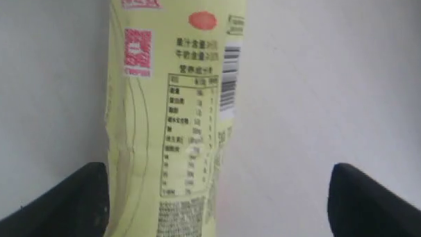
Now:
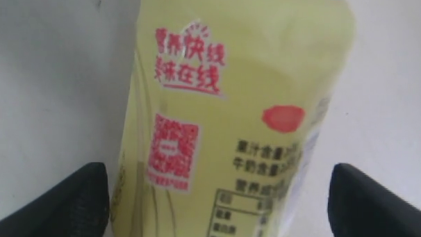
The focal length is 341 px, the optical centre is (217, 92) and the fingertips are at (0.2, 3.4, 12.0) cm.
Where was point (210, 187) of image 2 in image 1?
[163, 72]
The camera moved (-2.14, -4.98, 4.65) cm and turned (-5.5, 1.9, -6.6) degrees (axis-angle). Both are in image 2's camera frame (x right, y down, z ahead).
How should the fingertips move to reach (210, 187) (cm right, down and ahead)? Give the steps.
In image 1: (163, 72)
Lens distortion: small
With the camera's turn undone = (163, 72) rotated by (5.5, -1.9, 6.6) degrees = (155, 32)
Parallax in y = 32 - 187 = -155 px
Pixels from centre = 32 - 92 = -60 px
Depth = (focal length * move down - pixels from centre * move ahead) / parallax = (341 * (-4.98) - (-60) * 4.65) / (-155) = (-1698.18 - (-279)) / (-155) = -1419.18 / (-155) = 9.2 cm
Right of the camera = (x - centre x) * depth / focal length = (210 - 217) * 9.2 / 341 = -0.2 cm
Down from the camera = (y - centre y) * depth / focal length = (187 - 92) * 9.2 / 341 = 2.6 cm
Offset = (right, down, depth) - fingertips = (-0.2, 2.6, 9.2) - (0.2, 3.4, 12.0) = (-0.4, -0.8, -2.8) cm
Is that point where the fingertips would close? maybe
